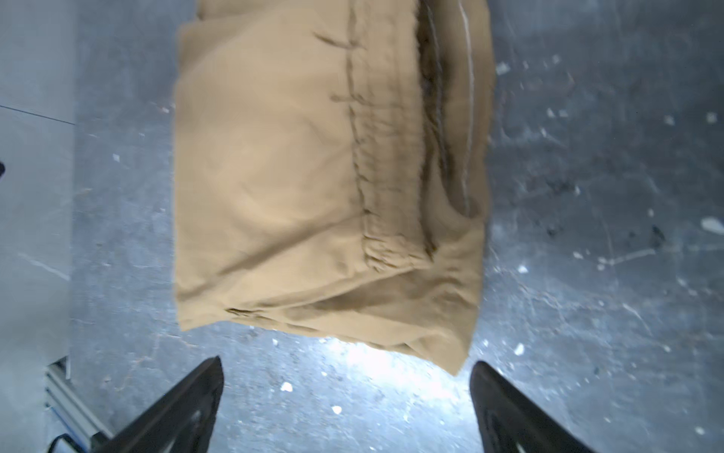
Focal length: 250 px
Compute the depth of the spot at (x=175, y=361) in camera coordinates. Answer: 12.1 inches.
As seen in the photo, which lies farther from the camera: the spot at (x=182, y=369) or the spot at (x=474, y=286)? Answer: The spot at (x=182, y=369).
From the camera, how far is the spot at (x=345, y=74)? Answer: 5.9 inches.
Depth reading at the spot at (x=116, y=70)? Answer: 14.0 inches.
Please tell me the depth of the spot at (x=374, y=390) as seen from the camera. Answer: 7.6 inches.
